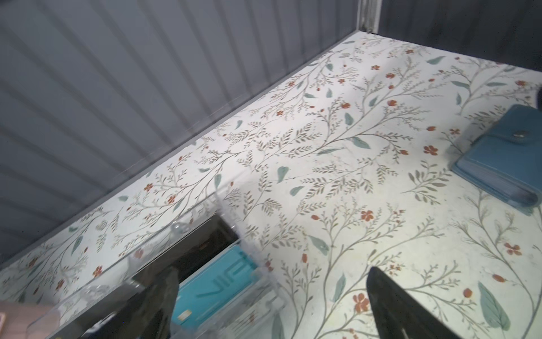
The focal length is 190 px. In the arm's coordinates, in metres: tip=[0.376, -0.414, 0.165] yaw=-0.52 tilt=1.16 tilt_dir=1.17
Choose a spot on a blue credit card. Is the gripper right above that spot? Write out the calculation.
Blue credit card: pixel (213, 286)
Going straight down, the gripper lands at: (305, 309)
Gap right in the image: about -0.083 m
Gap up in the image: about 0.016 m
Image right, in the arm's axes = (cos(yaw), sin(yaw)) = (cos(-0.52), sin(-0.52)) = (0.868, -0.497)
Image up, in the arm's axes = (-sin(yaw), cos(yaw)) = (0.497, 0.868)
Move = gap right * image right + gap up * image up = -0.083 * (0.868, -0.497) + 0.016 * (0.497, 0.868) = (-0.064, 0.055) m
New position = tip + move = (0.376, -0.414) + (-0.064, 0.055) = (0.312, -0.359) m
Length of the move = sqrt((-0.064)^2 + 0.055^2) = 0.084 m
Lined up (within 0.02 m)? 0.084 >= 0.02, so no
